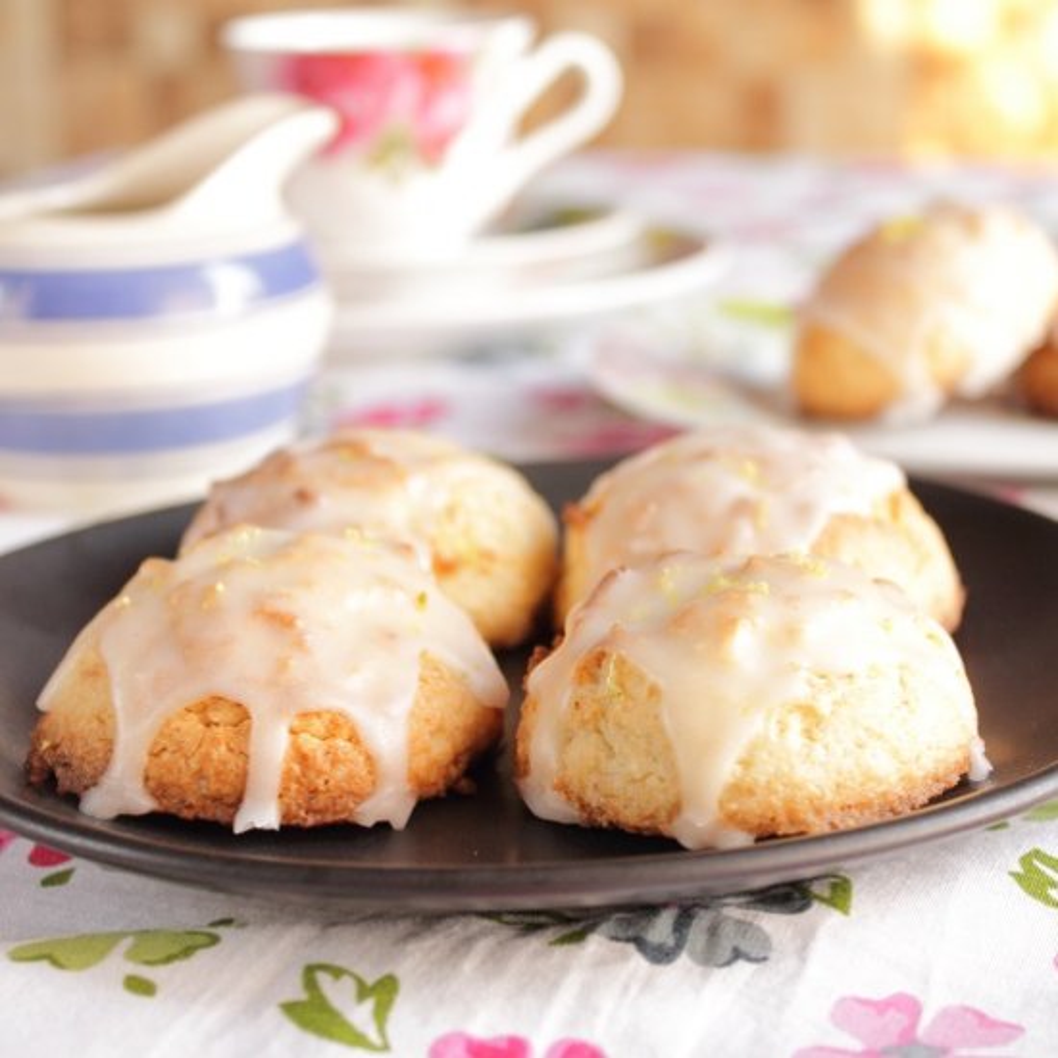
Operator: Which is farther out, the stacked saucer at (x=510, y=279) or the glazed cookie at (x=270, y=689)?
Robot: The stacked saucer
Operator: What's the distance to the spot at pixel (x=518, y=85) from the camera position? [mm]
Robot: 834 millimetres
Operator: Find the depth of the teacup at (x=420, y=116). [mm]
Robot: 822 millimetres
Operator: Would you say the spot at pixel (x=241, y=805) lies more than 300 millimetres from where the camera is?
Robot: Yes
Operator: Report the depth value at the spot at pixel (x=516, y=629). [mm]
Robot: 584 millimetres
